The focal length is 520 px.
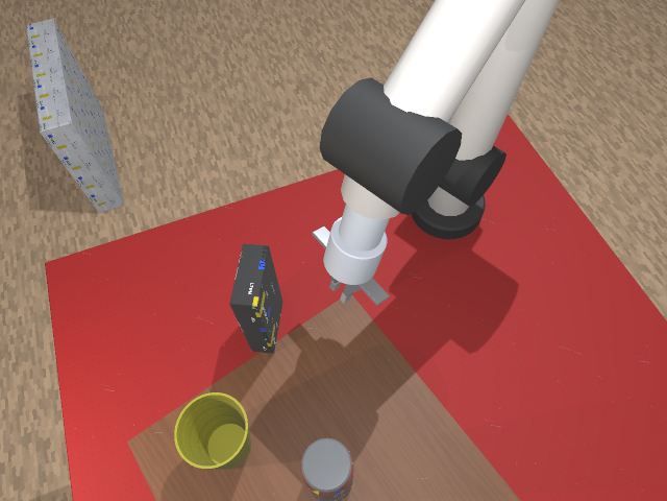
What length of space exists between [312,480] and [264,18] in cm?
249.9

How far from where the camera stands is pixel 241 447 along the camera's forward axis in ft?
2.045

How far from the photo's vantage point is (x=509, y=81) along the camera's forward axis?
659mm

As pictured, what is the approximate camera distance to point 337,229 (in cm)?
63.1

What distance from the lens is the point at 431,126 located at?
1.539 feet

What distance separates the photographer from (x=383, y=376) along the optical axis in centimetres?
77.4

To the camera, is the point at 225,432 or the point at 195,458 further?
the point at 225,432

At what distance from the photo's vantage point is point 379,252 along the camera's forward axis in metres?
0.621

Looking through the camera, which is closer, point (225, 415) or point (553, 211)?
point (225, 415)

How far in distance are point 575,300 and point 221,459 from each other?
0.592 metres

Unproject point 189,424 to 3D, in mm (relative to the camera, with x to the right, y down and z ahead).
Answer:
(-186, 223, 666)

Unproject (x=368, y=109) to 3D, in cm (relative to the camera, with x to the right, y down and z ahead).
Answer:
(3.3, -13.2, 48.3)

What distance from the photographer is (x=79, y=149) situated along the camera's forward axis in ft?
5.720

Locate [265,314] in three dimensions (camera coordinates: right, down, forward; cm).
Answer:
(-9.2, 8.6, 69.8)

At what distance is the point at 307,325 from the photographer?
0.817 m

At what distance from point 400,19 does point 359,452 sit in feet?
7.742

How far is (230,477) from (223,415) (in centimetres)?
8.3

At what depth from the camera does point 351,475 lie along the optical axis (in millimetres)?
591

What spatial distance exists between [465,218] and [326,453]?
46.1 cm

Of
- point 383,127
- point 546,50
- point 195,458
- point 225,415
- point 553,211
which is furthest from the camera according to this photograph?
point 546,50

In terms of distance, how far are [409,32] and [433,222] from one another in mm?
1951

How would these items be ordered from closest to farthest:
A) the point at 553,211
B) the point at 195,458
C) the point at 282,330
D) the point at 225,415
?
1. the point at 195,458
2. the point at 225,415
3. the point at 282,330
4. the point at 553,211
